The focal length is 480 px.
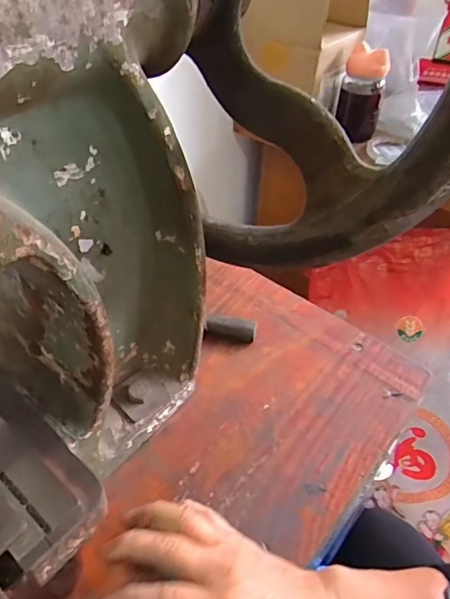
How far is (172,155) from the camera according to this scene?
0.300 m

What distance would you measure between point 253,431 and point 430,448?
1.703 ft

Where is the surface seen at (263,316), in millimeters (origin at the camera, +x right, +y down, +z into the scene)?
(40, 18, 520)

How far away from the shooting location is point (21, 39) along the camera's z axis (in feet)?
0.642

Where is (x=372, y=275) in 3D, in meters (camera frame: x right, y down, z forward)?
(0.261, -0.043, 0.870)

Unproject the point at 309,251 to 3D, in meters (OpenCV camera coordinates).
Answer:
(0.059, -0.033, 0.337)

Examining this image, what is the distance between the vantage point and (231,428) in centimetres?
42.8

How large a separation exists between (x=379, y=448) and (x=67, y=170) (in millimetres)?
334

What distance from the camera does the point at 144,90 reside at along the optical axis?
260 mm

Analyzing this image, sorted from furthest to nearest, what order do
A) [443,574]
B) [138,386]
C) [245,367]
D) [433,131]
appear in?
[245,367]
[138,386]
[443,574]
[433,131]

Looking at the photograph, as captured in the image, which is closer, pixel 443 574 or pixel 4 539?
pixel 4 539

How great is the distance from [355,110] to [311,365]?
51.6 cm

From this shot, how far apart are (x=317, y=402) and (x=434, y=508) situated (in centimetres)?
52.5

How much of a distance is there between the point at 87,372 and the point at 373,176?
222mm

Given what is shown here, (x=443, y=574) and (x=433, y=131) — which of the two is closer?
(x=433, y=131)

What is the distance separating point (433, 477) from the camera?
0.829 metres

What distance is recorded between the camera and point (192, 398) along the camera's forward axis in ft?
1.463

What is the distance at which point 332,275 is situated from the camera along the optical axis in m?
0.982

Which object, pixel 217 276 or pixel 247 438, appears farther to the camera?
pixel 217 276

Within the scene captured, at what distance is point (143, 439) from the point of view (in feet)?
1.340

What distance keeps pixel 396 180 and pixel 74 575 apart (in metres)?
0.342

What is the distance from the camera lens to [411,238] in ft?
2.701

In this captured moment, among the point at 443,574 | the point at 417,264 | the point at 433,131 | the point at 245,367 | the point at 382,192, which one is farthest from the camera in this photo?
the point at 417,264
